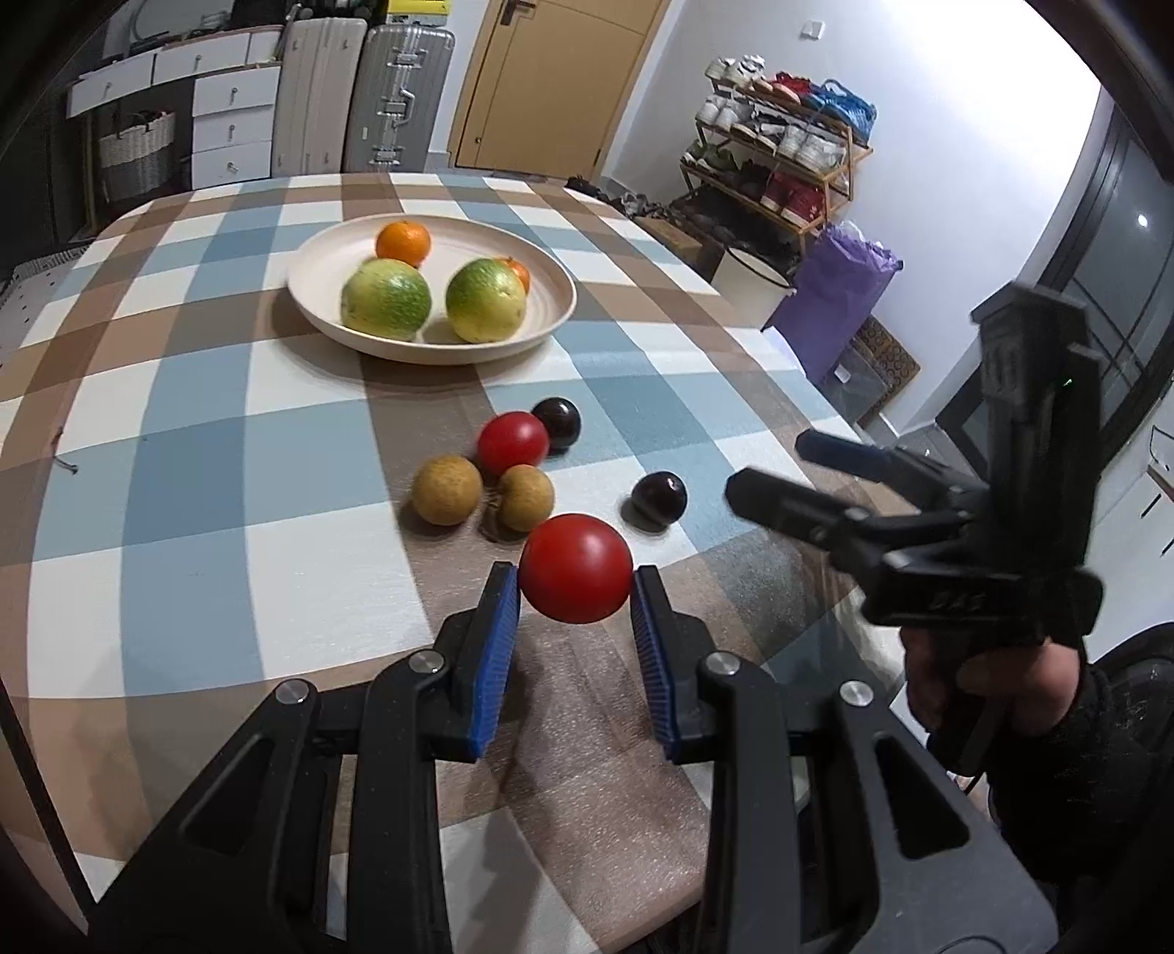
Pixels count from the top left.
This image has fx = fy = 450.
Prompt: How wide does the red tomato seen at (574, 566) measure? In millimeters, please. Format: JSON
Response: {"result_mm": 31}

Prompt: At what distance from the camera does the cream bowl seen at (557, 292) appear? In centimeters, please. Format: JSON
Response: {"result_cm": 31.2}

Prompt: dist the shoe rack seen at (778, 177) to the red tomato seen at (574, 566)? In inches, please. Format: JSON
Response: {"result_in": 65.4}

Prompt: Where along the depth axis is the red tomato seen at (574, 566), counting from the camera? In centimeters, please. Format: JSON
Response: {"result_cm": 11.4}

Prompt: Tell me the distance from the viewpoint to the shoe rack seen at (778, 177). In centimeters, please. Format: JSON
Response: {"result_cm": 123.1}

